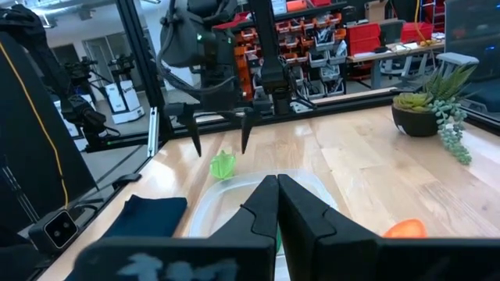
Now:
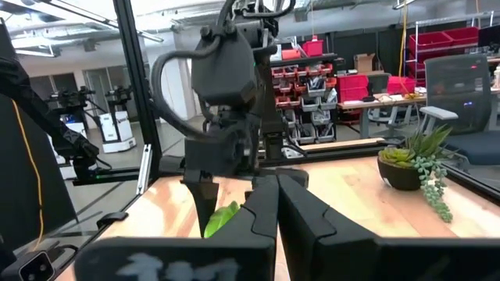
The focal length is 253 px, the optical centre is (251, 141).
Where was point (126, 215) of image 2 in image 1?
[140, 176]
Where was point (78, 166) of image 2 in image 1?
[88, 133]
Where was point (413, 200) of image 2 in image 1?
[429, 145]
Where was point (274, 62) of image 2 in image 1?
[279, 16]
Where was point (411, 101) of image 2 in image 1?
[427, 48]
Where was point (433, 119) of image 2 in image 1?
[451, 66]
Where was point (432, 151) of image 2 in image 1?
[452, 93]
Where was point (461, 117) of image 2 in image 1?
[481, 63]
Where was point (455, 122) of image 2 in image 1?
[475, 69]
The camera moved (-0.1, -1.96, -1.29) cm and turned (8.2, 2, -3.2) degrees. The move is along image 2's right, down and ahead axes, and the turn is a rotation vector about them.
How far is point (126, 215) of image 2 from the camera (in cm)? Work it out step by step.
Same point in image 1: (140, 176)
Lens distortion: small
Corrected for the turn = (140, 176) rotated by (-8.2, -2, 3.2) degrees = (123, 208)
Parallax in y = 208 − 215 = -7 px, too small to triangulate
Depth ≈ 55.0 cm
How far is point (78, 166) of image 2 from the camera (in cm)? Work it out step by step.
Same point in image 1: (88, 133)
Lens distortion: small
Corrected for the turn = (88, 133) rotated by (-8.2, -2, 3.2) degrees = (74, 160)
Parallax in y = 160 − 166 = -6 px, too small to triangulate
Depth ≈ 78.0 cm
